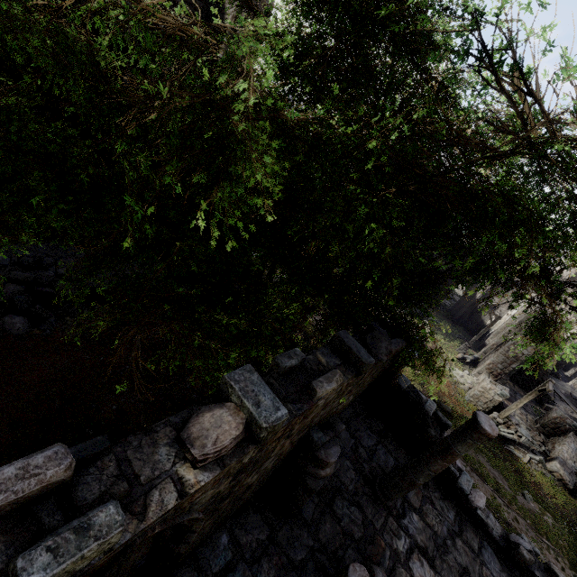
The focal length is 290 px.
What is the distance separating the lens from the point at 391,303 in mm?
4633

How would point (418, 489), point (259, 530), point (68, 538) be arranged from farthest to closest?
1. point (418, 489)
2. point (259, 530)
3. point (68, 538)

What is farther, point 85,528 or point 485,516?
point 485,516

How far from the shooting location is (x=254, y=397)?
3.27 m

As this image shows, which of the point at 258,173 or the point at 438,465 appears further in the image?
the point at 438,465

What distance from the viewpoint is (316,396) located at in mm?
3975

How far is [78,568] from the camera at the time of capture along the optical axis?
6.05 ft

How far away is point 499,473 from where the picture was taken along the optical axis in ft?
48.8

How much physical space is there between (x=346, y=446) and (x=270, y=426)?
298 inches

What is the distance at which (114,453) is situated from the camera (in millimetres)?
2436

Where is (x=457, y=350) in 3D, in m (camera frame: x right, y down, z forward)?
(15.52, 5.67, 26.48)

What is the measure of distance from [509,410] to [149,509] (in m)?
20.7

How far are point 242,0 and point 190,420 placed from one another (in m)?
8.08

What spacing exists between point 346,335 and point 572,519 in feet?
65.3

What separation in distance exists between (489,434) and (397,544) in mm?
4062

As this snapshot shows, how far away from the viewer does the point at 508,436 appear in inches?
698

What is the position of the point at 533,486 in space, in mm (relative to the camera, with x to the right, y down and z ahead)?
(13164, 10643, 15516)

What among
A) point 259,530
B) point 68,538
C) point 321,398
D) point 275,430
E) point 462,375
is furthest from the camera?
point 462,375

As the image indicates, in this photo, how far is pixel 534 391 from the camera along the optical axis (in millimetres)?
15930

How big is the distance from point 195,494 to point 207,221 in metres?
5.92

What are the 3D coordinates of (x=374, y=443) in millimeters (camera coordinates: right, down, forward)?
(2977, 5347, 9977)

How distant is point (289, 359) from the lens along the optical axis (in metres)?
4.13

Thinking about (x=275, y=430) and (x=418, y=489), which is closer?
(x=275, y=430)
